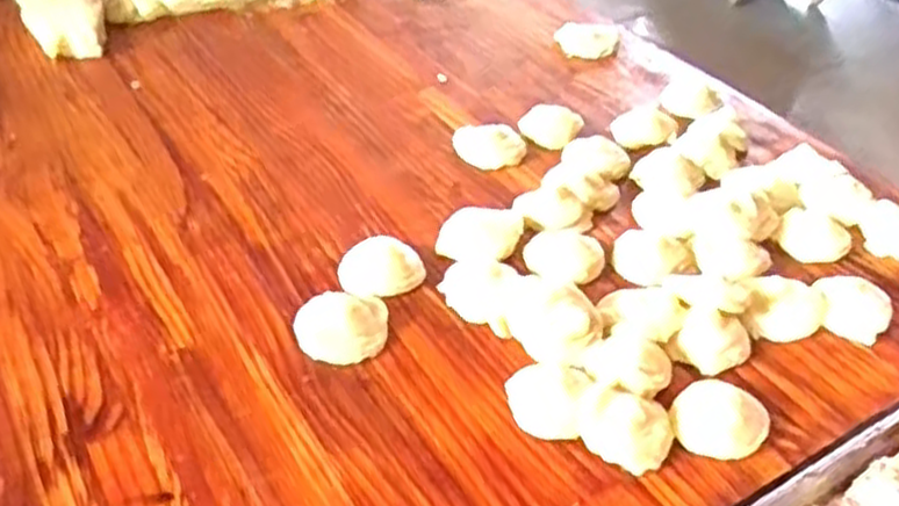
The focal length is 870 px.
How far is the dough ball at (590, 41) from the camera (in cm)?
137.0
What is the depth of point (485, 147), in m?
1.09
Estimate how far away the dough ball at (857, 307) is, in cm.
87.8
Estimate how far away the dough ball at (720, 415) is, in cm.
76.3
